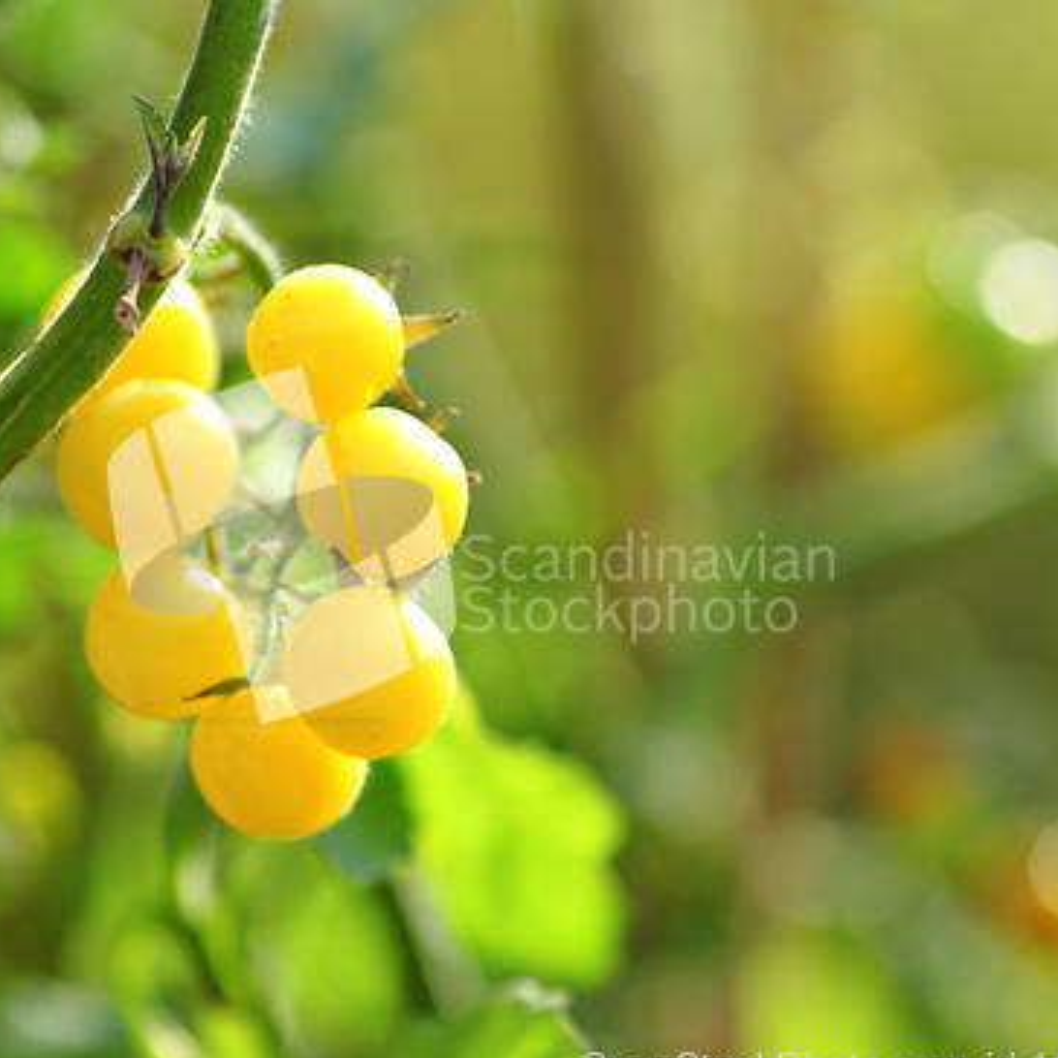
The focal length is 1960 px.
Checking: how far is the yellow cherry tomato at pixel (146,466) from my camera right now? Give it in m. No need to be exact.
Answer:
Around 0.22 m.
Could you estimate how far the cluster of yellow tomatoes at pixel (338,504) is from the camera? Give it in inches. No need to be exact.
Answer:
Around 8 in.
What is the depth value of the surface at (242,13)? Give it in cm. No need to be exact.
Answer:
Around 21 cm.
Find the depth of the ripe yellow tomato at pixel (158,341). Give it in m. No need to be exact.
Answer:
Around 0.24 m.
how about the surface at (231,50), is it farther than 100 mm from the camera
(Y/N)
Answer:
Y.
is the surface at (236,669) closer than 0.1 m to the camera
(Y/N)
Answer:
N.
